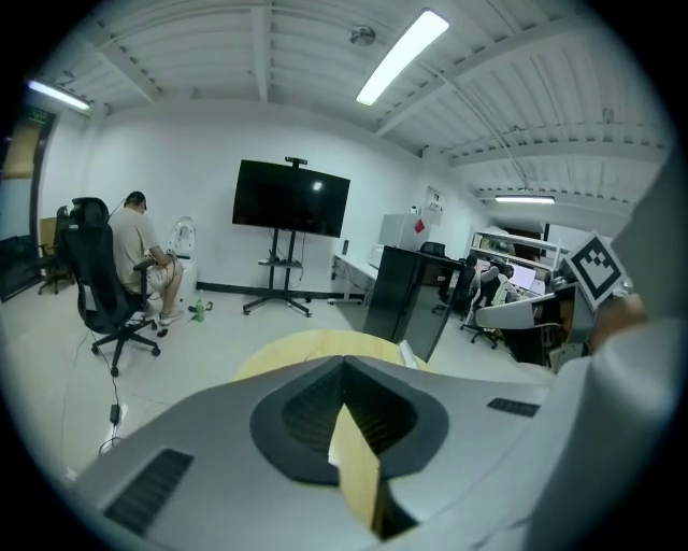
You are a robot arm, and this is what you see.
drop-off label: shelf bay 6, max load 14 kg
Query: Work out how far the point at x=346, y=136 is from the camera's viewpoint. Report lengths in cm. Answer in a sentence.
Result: The point at x=346, y=136 sits about 331 centimeters away.
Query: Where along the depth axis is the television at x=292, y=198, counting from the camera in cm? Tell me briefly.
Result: 271 centimeters, roughly.
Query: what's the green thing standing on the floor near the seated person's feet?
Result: It looks like a green bottle.
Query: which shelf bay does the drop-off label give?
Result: bay 6
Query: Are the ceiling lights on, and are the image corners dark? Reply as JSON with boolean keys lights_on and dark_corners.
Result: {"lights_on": true, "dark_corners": true}
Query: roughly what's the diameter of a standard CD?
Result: about 12 cm
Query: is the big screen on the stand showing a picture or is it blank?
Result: blank, screen is dark
